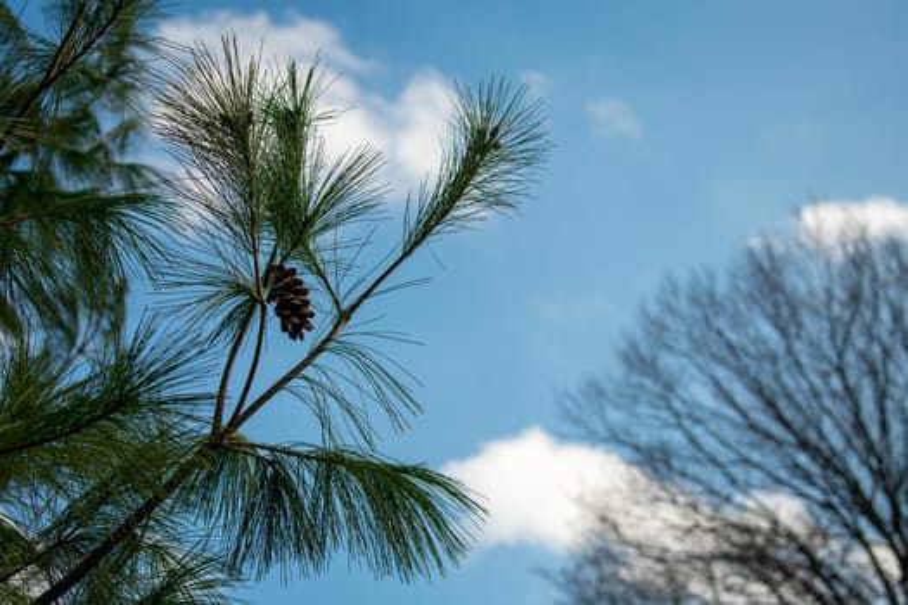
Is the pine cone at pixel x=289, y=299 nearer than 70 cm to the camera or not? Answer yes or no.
no
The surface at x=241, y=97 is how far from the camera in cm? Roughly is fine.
approx. 175 cm
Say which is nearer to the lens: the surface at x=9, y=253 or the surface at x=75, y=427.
the surface at x=75, y=427
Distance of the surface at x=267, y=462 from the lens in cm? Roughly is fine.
approx. 167 cm
